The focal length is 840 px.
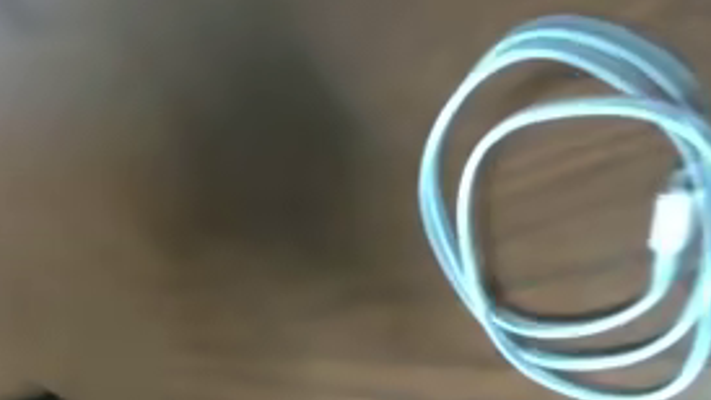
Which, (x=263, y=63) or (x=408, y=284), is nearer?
(x=408, y=284)

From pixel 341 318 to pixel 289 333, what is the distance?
0.035m

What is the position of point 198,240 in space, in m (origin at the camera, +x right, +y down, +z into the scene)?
(-0.070, 0.020, 0.403)

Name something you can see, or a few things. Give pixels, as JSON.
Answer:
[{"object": "white cable", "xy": [603, 214]}]

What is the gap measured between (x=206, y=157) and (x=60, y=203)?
5.50 inches

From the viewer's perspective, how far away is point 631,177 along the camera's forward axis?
9.51 inches

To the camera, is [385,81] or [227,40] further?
[227,40]

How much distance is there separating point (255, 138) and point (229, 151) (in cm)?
1.9

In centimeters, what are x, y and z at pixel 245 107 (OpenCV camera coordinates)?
(-4.4, -3.7, 36.4)

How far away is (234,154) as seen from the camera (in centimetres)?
37.3

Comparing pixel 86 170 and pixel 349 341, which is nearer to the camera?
pixel 349 341

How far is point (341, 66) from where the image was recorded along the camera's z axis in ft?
1.052

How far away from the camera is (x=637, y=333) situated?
24.6 cm

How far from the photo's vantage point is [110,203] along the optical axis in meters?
0.452

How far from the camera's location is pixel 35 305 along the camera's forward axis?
533 mm

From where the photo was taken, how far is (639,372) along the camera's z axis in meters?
0.247

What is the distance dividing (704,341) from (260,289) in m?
0.202

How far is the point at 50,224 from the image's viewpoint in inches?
19.73
